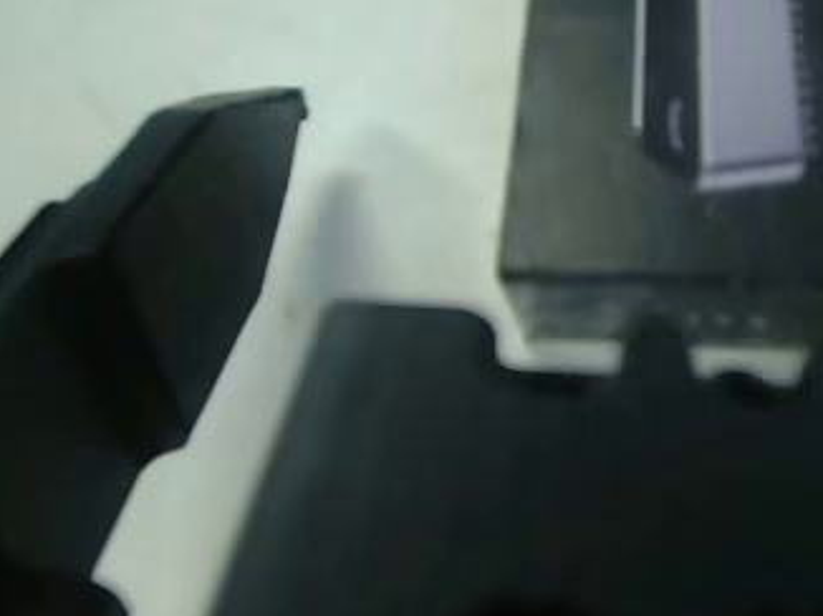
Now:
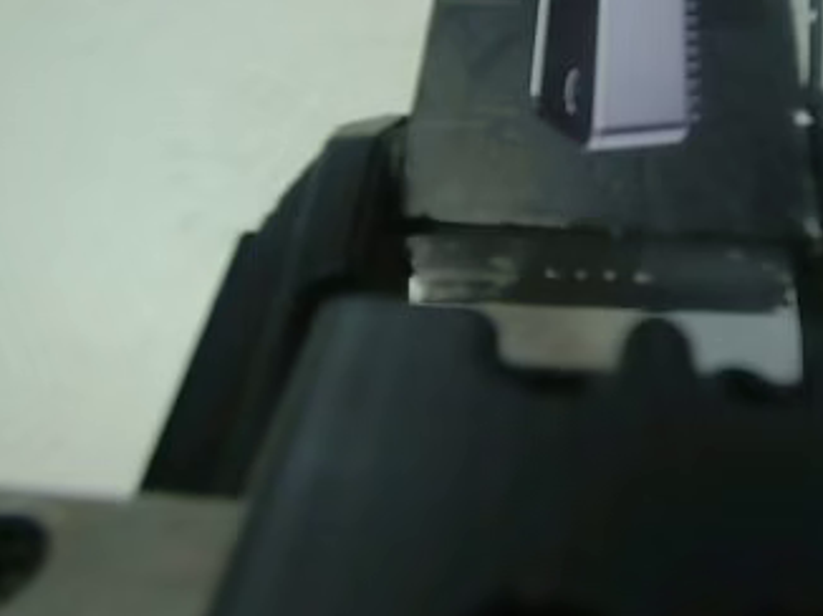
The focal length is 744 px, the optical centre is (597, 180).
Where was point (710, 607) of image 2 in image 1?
on the gripper
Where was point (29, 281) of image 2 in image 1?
out of view
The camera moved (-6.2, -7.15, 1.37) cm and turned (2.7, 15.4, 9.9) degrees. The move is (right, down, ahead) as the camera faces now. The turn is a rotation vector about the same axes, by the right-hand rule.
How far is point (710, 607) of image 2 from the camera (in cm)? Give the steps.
Same point in image 1: it moves with the camera, so can't triangulate
Depth ≈ 4.2 cm
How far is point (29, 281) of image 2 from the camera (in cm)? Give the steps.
Same point in image 1: out of view, so can't triangulate
Depth ≈ 12.2 cm
